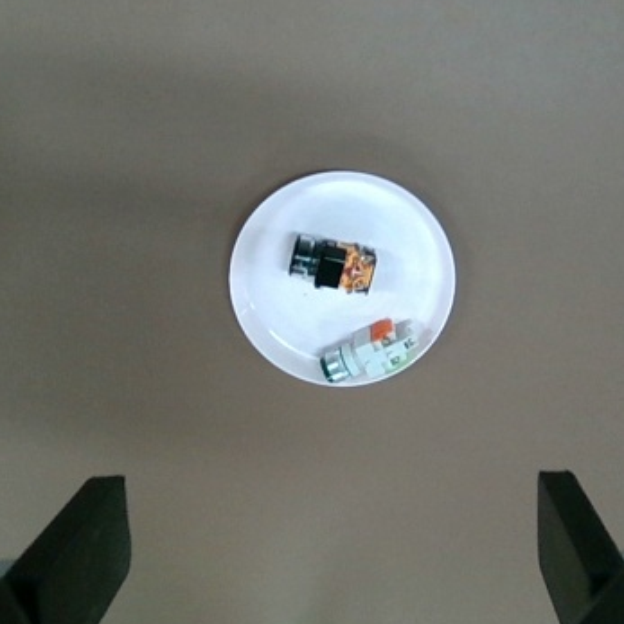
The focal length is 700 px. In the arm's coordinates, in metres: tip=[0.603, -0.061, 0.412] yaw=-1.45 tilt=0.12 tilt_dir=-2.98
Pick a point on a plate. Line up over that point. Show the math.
Plate: pixel (403, 241)
Spot straight below the gripper: (356, 189)
Offset right in the picture: about 0.038 m
Offset up in the picture: about -0.045 m
Picture right, in the arm's axes = (cos(yaw), sin(yaw)) = (cos(-1.45), sin(-1.45)) = (0.121, -0.993)
Picture up, in the arm's axes = (-sin(yaw), cos(yaw)) = (0.993, 0.121)
Move = offset right * picture right + offset up * picture up = 0.038 * (0.121, -0.993) + (-0.045) * (0.993, 0.121) = (-0.040, -0.043) m
New position = tip + move = (0.603, -0.061) + (-0.040, -0.043) = (0.563, -0.104) m
Length of the move = sqrt((-0.040)^2 + (-0.043)^2) = 0.059 m
Lined up before moving (within 0.02 m)? 0.059 >= 0.02, so no
